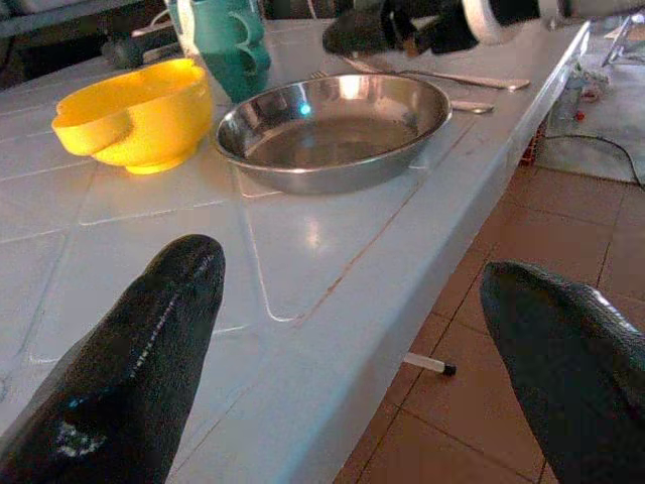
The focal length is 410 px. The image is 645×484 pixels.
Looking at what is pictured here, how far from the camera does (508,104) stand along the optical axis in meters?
0.321

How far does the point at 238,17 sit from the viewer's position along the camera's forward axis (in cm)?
35.9

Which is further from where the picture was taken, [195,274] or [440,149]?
[440,149]

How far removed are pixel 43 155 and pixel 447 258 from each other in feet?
1.294

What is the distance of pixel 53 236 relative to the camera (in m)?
0.268

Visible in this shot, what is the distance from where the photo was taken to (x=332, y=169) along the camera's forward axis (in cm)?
23.6

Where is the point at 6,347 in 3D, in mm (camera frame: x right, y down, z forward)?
(-153, 50, 193)

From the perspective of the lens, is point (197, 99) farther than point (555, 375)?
Yes

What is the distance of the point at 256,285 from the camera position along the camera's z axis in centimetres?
20.0

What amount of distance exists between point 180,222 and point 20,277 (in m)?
0.096

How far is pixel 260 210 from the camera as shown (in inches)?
9.95

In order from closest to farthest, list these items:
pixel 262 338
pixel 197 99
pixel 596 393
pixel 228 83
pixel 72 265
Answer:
pixel 596 393
pixel 262 338
pixel 72 265
pixel 197 99
pixel 228 83

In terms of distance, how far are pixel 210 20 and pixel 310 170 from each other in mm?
217

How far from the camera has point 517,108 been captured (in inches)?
12.27

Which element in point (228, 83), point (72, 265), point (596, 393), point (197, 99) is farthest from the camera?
point (228, 83)

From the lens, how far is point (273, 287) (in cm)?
19.6

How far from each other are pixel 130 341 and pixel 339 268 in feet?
0.471

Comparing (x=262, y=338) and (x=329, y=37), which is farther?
(x=329, y=37)

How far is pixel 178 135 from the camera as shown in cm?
29.8

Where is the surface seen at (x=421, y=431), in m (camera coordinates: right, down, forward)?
(0.203, 0.404, 0.868)

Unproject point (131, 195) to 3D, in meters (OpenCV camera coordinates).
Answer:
(-0.143, -0.034, 0.296)

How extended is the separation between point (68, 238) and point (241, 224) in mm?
120

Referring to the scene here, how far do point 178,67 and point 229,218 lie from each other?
18.7cm
